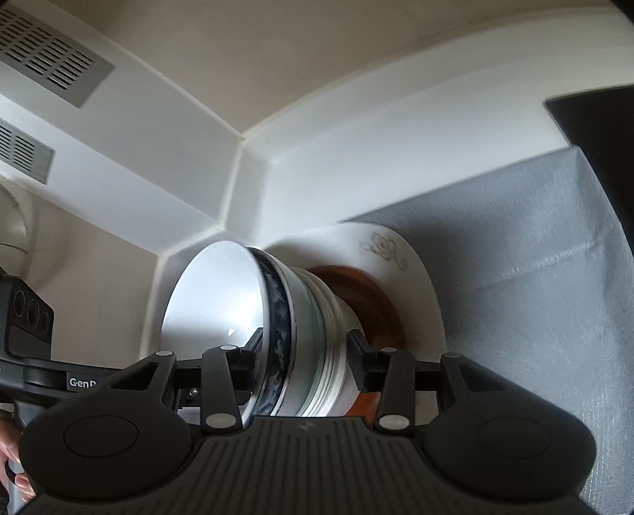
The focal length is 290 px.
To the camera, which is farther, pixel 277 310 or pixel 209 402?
pixel 277 310

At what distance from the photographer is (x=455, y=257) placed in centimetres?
20.6

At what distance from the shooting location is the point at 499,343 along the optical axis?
16.6cm

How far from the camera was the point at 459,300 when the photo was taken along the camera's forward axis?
194mm

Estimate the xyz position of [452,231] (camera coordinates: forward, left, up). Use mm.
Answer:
(214, -112, 26)

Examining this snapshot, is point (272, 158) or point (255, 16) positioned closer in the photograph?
point (255, 16)

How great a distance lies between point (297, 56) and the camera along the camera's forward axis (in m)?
0.275

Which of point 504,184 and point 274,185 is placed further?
point 274,185

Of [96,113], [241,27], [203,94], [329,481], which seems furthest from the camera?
[203,94]

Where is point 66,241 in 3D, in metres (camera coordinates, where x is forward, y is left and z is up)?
(0.289, 0.313, 0.031)

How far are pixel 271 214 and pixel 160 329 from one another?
8.69 inches

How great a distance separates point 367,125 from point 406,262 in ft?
0.685

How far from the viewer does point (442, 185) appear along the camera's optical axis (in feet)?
0.774

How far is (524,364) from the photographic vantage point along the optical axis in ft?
0.492

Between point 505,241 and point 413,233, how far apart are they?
7.7cm

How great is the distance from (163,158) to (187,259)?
5.94 inches

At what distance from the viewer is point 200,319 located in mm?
187

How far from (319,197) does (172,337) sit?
0.706ft

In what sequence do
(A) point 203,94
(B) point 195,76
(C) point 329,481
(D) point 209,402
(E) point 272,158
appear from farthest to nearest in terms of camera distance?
(E) point 272,158 → (A) point 203,94 → (B) point 195,76 → (D) point 209,402 → (C) point 329,481

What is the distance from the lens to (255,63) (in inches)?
11.16

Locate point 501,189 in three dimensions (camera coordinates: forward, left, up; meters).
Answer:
(0.196, -0.152, 0.061)

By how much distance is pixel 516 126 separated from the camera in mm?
206

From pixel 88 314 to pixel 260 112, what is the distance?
0.346 m
